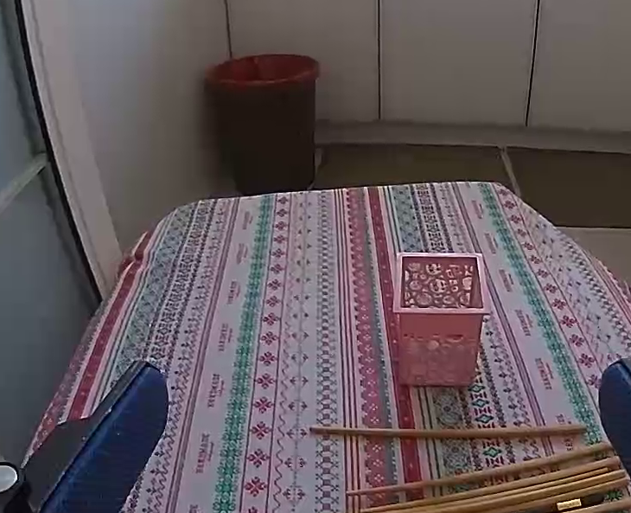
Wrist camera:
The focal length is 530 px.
### Give me the range from the camera to the spot at (529, 306). No need to be exact.
55 centimeters

### Give me the range from the camera to the spot at (497, 503). No need to be exact.
36 centimeters

### Give me the range from the camera to the spot at (489, 474). No need to be exact.
39 centimeters

### Give me the range from the camera to the spot at (564, 501). No need to be exact.
36 centimeters

### Give me the range from the camera to the spot at (118, 97). No need to be exact.
83 centimeters

### Give me the range from the camera to the spot at (263, 239). No need to be exact.
69 centimeters

